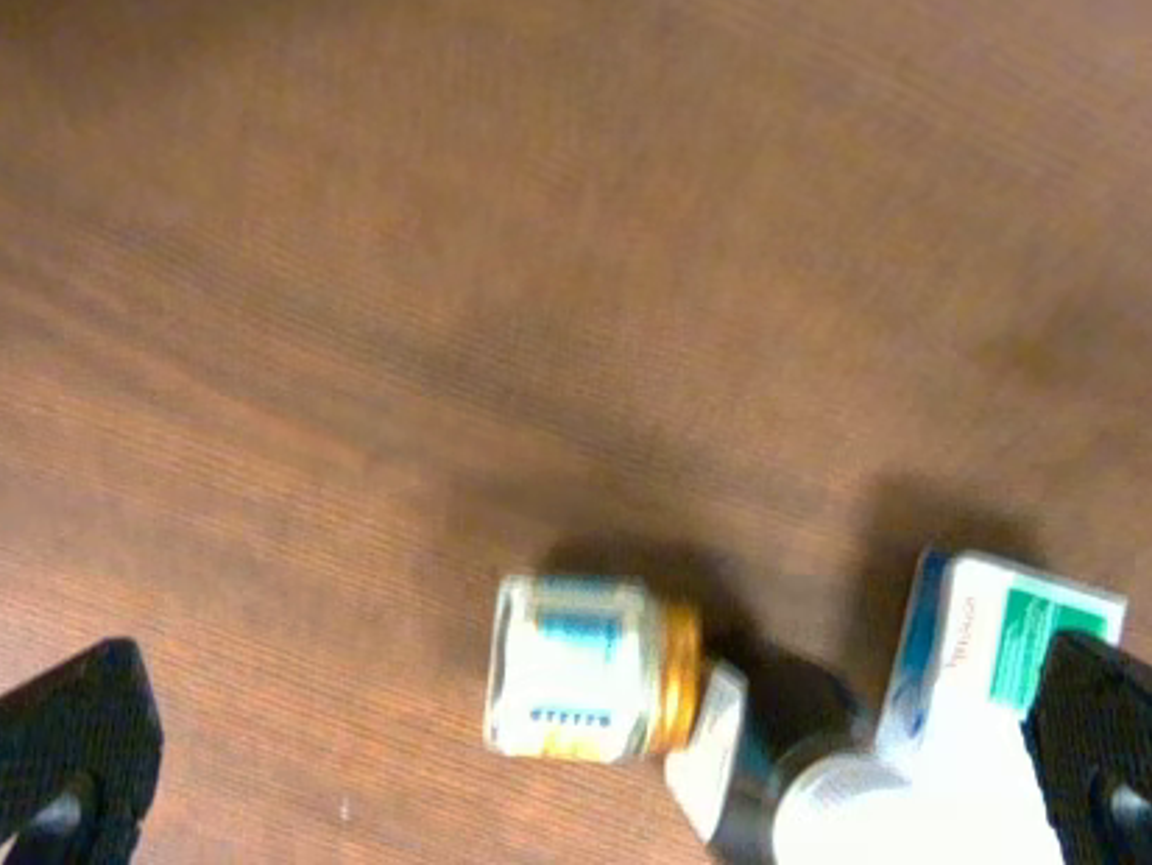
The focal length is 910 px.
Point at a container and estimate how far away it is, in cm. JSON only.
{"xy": [595, 659], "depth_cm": 22.0}
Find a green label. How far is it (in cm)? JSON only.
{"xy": [1036, 618], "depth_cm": 24.7}
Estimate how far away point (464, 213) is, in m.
0.27
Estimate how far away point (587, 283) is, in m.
0.27
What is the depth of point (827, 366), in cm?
28.0
